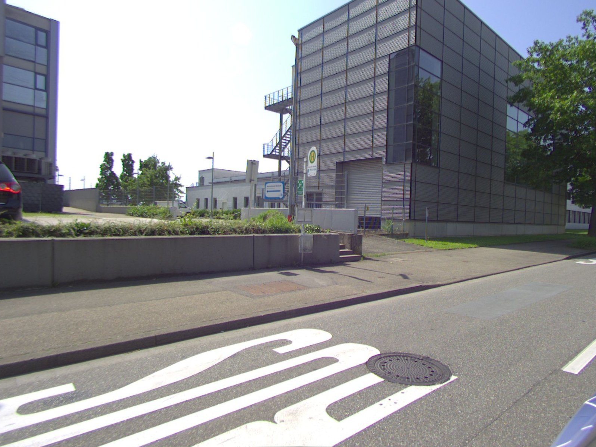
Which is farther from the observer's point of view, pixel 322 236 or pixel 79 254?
pixel 322 236

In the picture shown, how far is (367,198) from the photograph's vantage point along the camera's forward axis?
81.6ft

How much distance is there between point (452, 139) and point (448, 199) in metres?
3.89

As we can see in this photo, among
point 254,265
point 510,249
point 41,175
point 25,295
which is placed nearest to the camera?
point 25,295

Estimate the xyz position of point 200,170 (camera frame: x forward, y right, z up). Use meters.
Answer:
(60.68, -15.98, 8.43)

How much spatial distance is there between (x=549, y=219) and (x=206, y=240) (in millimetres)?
41745

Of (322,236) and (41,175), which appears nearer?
(322,236)

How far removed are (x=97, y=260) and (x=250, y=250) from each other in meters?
3.43

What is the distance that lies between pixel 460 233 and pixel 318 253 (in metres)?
18.5

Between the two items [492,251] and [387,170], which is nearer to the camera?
[492,251]

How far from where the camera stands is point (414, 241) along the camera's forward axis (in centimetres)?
1895

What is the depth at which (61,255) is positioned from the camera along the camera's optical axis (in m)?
6.57

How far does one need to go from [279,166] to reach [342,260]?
24.3 metres

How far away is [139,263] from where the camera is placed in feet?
24.4

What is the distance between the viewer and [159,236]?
7698 millimetres

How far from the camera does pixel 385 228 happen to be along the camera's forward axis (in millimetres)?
20724

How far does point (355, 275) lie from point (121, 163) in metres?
76.8

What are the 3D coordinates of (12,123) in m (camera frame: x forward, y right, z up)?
(26.20, -20.19, 6.81)

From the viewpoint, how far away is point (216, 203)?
47.7 meters

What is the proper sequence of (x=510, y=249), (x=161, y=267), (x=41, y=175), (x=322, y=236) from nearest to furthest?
(x=161, y=267) → (x=322, y=236) → (x=510, y=249) → (x=41, y=175)

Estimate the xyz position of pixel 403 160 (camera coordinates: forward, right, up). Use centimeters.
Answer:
(2195, 633, 362)

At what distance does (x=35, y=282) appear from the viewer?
6.31 m

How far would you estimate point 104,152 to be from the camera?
236ft
